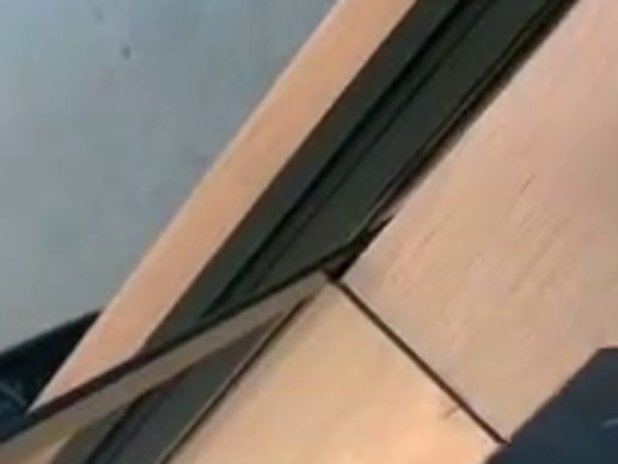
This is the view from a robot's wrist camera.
### Which is closest to the camera between the surface at (595, 394) and the surface at (551, 292)?
[A] the surface at (551, 292)
[B] the surface at (595, 394)
B

### I want to know how far the surface at (310, 408) is from the surface at (595, 394).
[A] 20.6 cm
[B] 11.2 cm
B

### What is the distance between the camera and the surface at (16, 40)?
[A] 97.0 cm
[B] 252.5 cm
[C] 156.5 cm
A

### distance from camera to the surface at (310, 408)?
[A] 9.9 cm
[B] 19.5 cm
[C] 38.3 cm
B

### How far apart are the surface at (349, 96) and the surface at (462, 394) in real space, point to point?
[A] 2.8 cm
[B] 5.6 cm
B

### I want to know how far the surface at (462, 394) is from the camera.
[A] 25.5 cm
[B] 16.9 cm
B

### At what distance from the camera does the surface at (485, 144) appear?
[A] 28.9 cm
[B] 52.6 cm
[C] 95.8 cm
[D] 15.9 cm
D

### What's the distance from my viewpoint to the surface at (349, 96)?
[A] 9.8 cm
[B] 17.5 cm
[C] 5.4 cm
B

